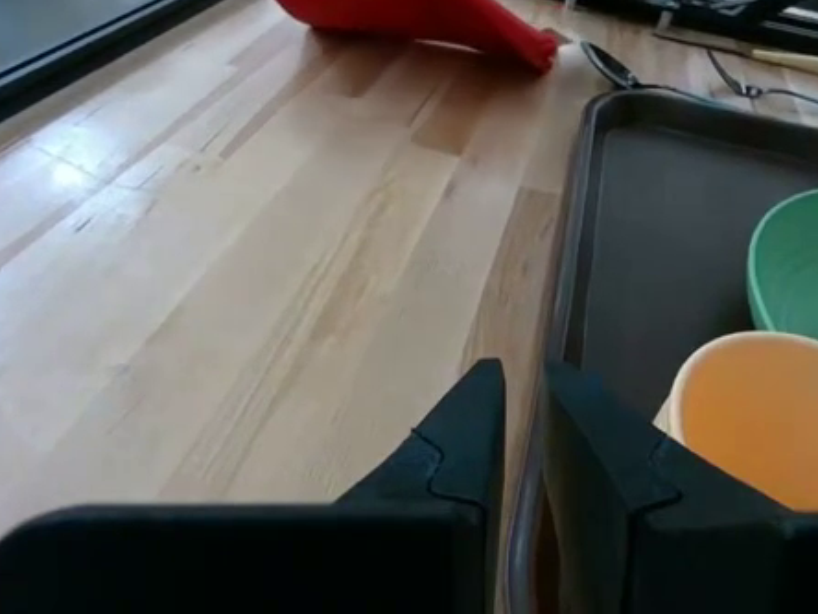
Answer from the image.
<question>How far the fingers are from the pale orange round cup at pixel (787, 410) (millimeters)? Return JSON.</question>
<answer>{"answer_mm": 117}</answer>
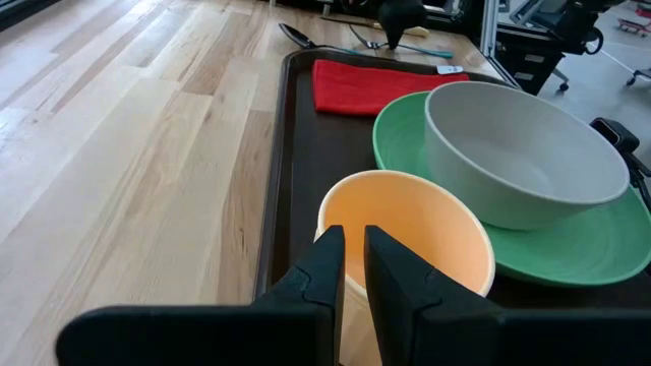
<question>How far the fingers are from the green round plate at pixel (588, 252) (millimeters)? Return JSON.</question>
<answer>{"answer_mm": 265}</answer>
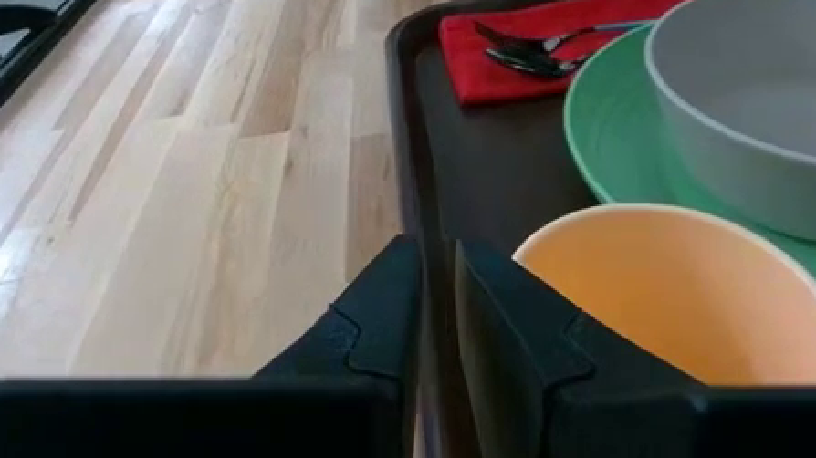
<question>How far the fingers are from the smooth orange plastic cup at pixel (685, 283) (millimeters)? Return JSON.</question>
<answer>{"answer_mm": 117}</answer>
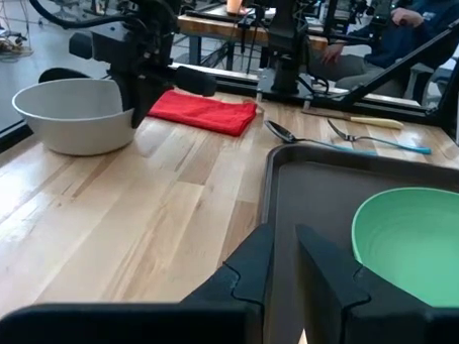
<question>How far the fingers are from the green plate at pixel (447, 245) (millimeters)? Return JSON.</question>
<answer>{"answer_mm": 347}</answer>
